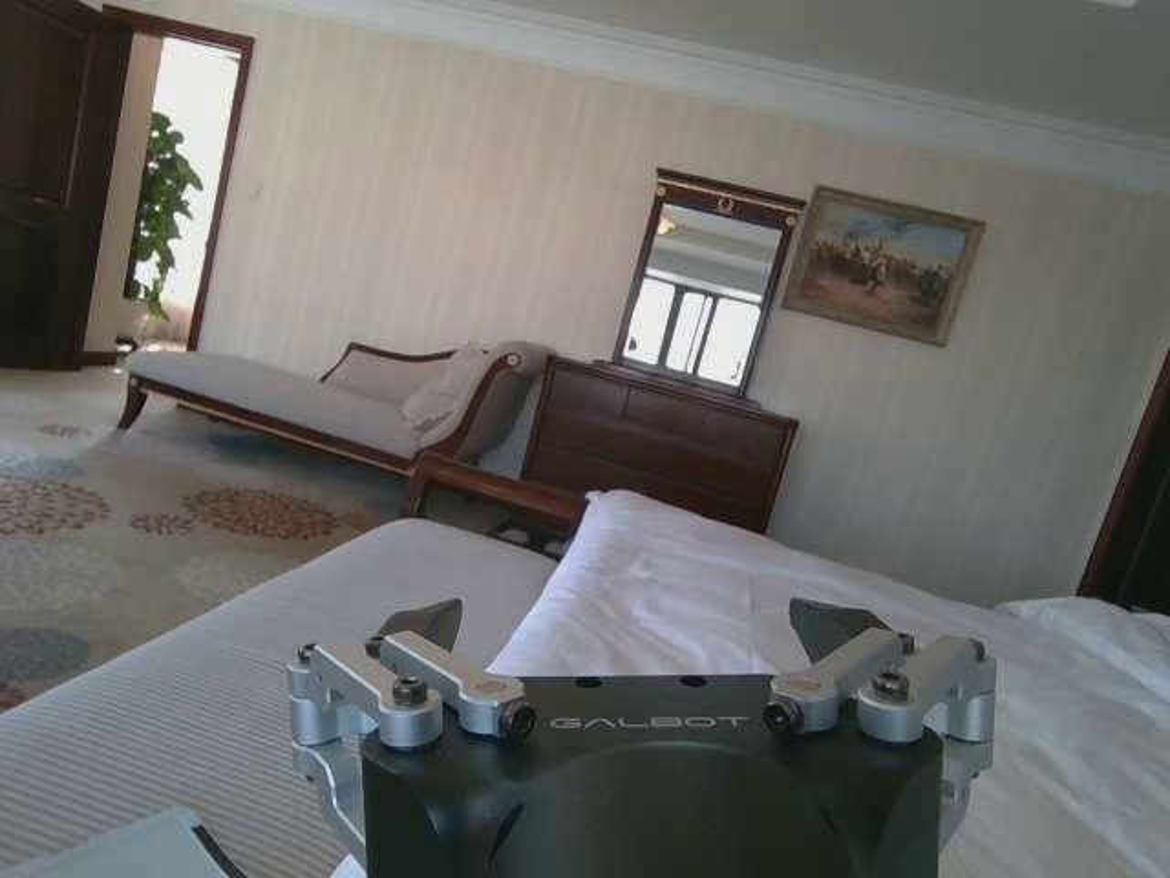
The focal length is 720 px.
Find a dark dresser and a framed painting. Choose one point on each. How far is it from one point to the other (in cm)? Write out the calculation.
Dark dresser: at (659, 441), depth: about 327.2 cm
Framed painting: at (887, 266), depth: about 348.7 cm
Offset in the image plane: about 142.1 cm
Depth offset = 348.7 - 327.2 = 21.5 cm
Straight-line distance = sqrt(offset in the image plane^2 + depth offset^2) = sqrt(142.1^2 + 21.5^2) = 143.7 cm
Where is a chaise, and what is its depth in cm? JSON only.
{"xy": [313, 392], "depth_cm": 351.4}
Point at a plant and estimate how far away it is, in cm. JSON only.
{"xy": [156, 209], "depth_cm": 471.8}
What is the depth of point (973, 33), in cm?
277.2
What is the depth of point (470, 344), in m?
3.74
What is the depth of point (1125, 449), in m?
3.40
